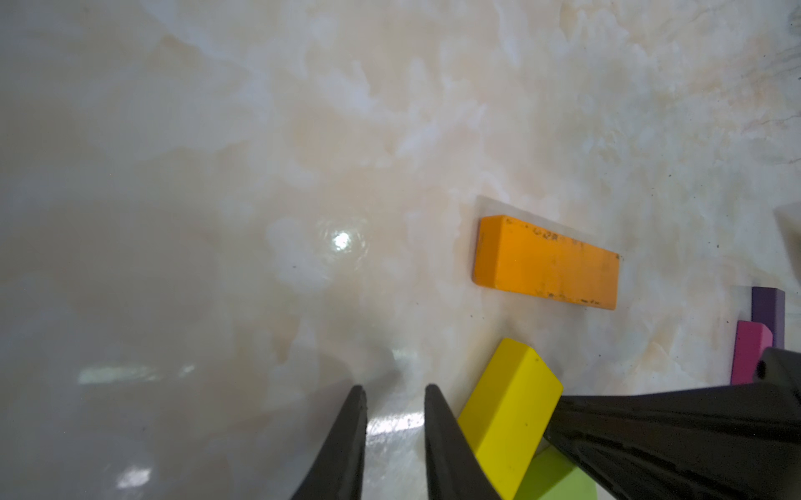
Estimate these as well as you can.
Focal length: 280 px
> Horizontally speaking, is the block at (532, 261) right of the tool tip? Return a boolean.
True
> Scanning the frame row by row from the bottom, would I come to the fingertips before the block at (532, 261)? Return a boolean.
True.
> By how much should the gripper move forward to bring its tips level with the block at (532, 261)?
3.9 cm from the fingertips.
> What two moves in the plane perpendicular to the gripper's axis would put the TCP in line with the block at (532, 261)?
The gripper should go 5.7 cm to the right and 2.9 cm up.
